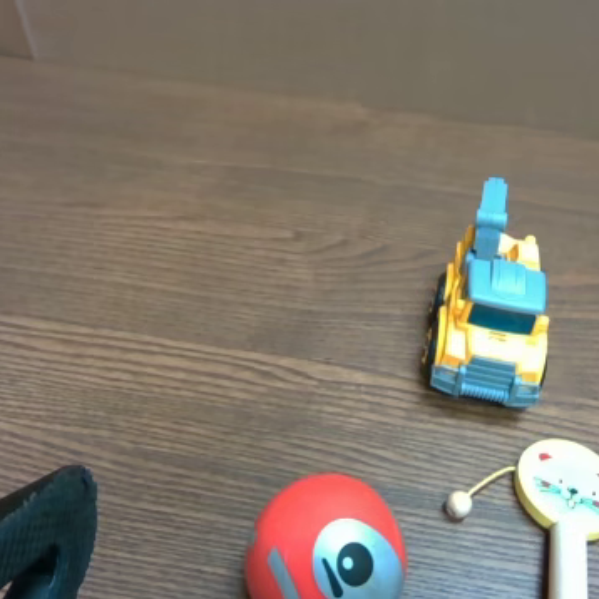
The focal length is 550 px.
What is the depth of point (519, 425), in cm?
28.9
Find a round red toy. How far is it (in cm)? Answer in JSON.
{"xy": [325, 554], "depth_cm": 17.6}
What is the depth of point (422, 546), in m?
0.24
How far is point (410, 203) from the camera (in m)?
0.45
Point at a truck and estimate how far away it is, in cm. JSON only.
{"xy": [486, 343], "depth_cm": 27.0}
